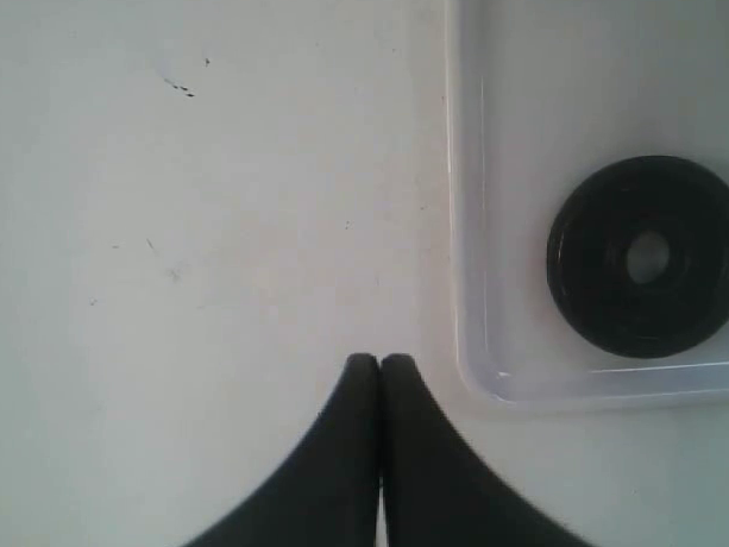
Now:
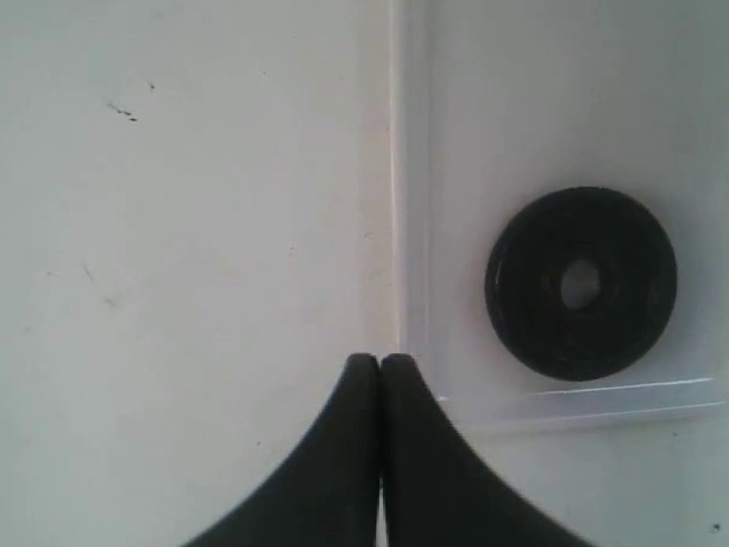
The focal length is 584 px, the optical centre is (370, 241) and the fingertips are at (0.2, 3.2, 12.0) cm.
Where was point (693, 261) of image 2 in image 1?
out of view
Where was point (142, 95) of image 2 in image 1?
[197, 70]
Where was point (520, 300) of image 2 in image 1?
[584, 274]
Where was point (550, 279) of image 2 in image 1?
[616, 252]
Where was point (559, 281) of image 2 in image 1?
[625, 255]
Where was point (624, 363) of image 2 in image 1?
[696, 339]
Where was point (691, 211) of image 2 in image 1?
out of view
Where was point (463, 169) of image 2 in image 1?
[521, 142]
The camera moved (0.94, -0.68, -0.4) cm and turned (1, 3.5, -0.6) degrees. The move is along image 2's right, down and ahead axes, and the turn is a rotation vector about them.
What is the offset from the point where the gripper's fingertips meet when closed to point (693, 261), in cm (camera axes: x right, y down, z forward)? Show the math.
Same point in image 1: out of view, so can't triangulate
Depth ≈ 29.1 cm
Right of the camera ≈ 15.9 cm
Down from the camera ≈ 1.0 cm
From the fingertips = (right, down, depth) - fingertips = (15.9, 1.0, 29.1) - (0.2, 3.2, 12.0) = (15.7, -2.2, 17.1) cm
Would the fingertips close on that exact spot? no
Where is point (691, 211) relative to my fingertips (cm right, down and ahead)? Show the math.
Same point in image 1: out of view, so can't triangulate
Depth ≈ 28.9 cm
Right of the camera ≈ 15.7 cm
Down from the camera ≈ -1.5 cm
From the fingertips = (right, down, depth) - fingertips = (15.7, -1.5, 28.9) - (0.2, 3.2, 12.0) = (15.5, -4.7, 16.9) cm
Would the fingertips close on that exact spot? no
